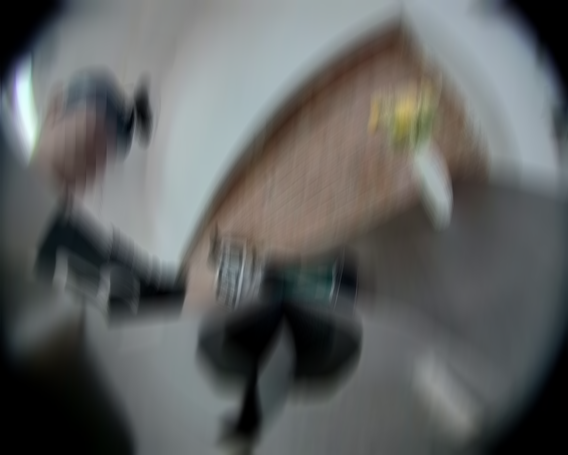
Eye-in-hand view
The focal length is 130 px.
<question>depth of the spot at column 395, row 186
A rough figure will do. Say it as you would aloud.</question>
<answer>Four hundred seventy-four millimetres</answer>
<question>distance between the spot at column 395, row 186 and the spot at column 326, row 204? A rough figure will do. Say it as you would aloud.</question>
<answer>Three hundred twenty-nine millimetres</answer>
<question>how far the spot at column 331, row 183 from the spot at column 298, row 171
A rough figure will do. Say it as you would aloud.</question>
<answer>One hundred seventy-seven millimetres</answer>
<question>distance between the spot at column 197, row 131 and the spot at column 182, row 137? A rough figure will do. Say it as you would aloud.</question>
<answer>Two hundred fifty-six millimetres</answer>
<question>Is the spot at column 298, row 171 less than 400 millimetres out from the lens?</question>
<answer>No</answer>
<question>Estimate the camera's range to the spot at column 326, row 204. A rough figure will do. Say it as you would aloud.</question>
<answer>Six hundred fifty-five millimetres</answer>
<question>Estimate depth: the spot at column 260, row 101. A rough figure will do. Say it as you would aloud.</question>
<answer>Four hundred sixty-four millimetres</answer>
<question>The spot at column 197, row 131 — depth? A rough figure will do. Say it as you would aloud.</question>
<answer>Seven hundred six millimetres</answer>
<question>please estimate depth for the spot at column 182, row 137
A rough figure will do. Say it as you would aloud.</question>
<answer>Eight hundred one millimetres</answer>
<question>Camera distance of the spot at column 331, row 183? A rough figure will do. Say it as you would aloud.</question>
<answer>Six hundred five millimetres</answer>
